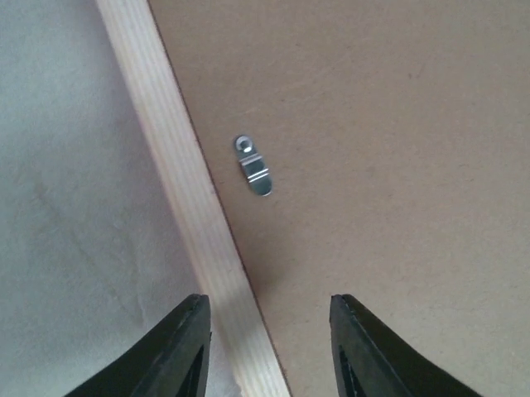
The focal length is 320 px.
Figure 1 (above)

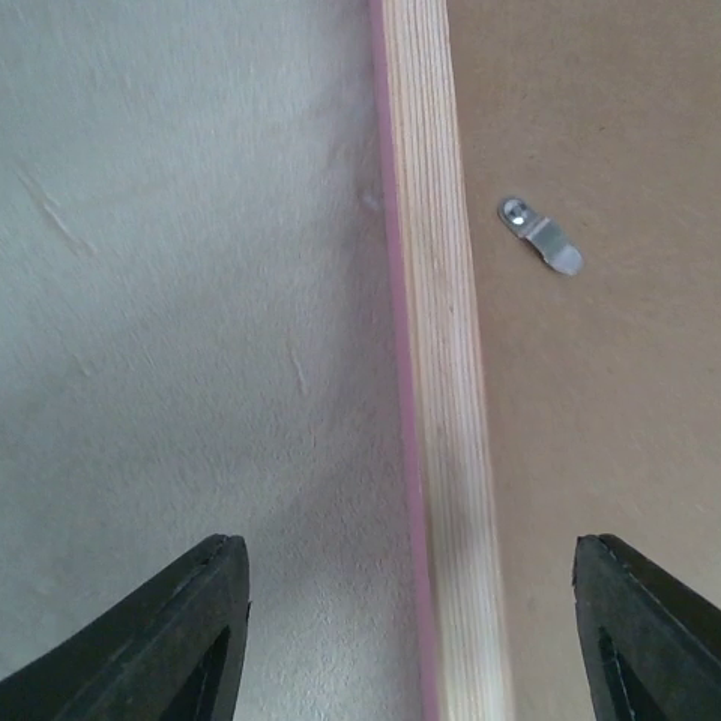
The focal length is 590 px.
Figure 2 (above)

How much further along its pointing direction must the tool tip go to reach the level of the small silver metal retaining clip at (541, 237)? The approach depth from the fingertips to the small silver metal retaining clip at (541, 237) is about 2.7 inches.
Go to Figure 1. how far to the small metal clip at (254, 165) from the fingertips Measured from the fingertips, the small metal clip at (254, 165) is 2.3 inches away.
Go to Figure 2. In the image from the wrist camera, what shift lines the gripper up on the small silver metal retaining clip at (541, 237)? Before approaching the small silver metal retaining clip at (541, 237), the arm must first move 1.2 inches to the right and 1.5 inches up.
